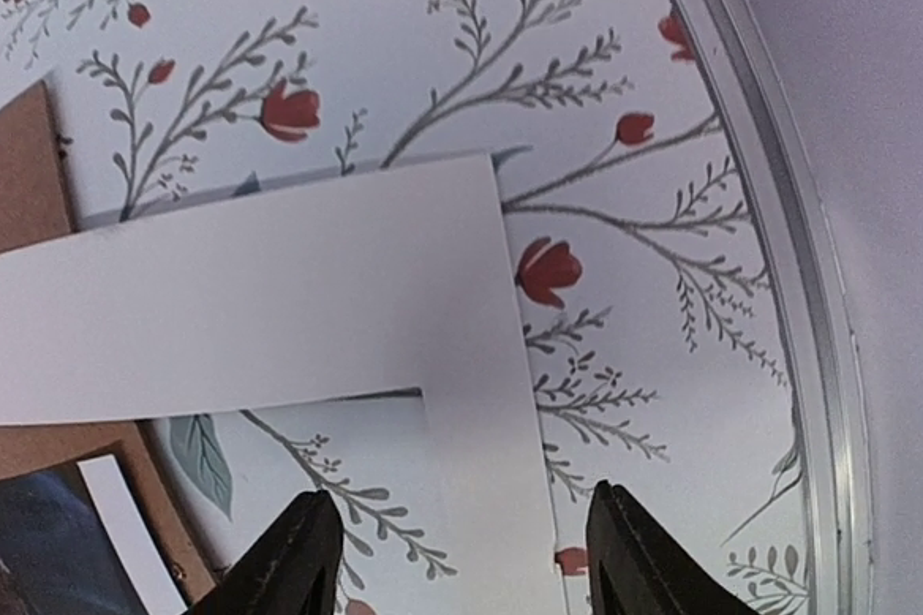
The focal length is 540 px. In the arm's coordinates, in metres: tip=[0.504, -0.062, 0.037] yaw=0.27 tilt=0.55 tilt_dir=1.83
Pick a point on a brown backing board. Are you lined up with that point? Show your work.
Brown backing board: at (5, 199)
Spot straight below the gripper: (459, 473)
Offset right in the picture ≈ -0.135 m
Offset up in the picture ≈ 0.071 m
Picture right, in the arm's axes = (cos(yaw), sin(yaw)) = (cos(0.27), sin(0.27)) = (0.964, 0.267)
Picture up, in the arm's axes = (-sin(yaw), cos(yaw)) = (-0.267, 0.964)
Move = offset right * picture right + offset up * picture up = -0.135 * (0.964, 0.267) + 0.071 * (-0.267, 0.964) = (-0.149, 0.032) m
Goal = tip + move = (0.504, -0.062) + (-0.149, 0.032) = (0.355, -0.030) m
Distance to move = sqrt((-0.149)^2 + 0.032^2) = 0.152 m
Lined up (within 0.02 m)? 0.152 >= 0.02, so no
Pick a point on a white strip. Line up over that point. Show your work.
White strip: at (128, 535)
Spot straight below the gripper: (459, 473)
Offset right in the picture ≈ -0.092 m
Offset up in the picture ≈ -0.024 m
Picture right, in the arm's axes = (cos(yaw), sin(yaw)) = (cos(0.27), sin(0.27)) = (0.964, 0.267)
Picture up, in the arm's axes = (-sin(yaw), cos(yaw)) = (-0.267, 0.964)
Move = offset right * picture right + offset up * picture up = -0.092 * (0.964, 0.267) + (-0.024) * (-0.267, 0.964) = (-0.082, -0.048) m
Goal = tip + move = (0.504, -0.062) + (-0.082, -0.048) = (0.422, -0.110) m
Distance to move = sqrt((-0.082)^2 + (-0.048)^2) = 0.095 m
Lined up to begin with (within 0.02 m)? 0.095 >= 0.02, so no
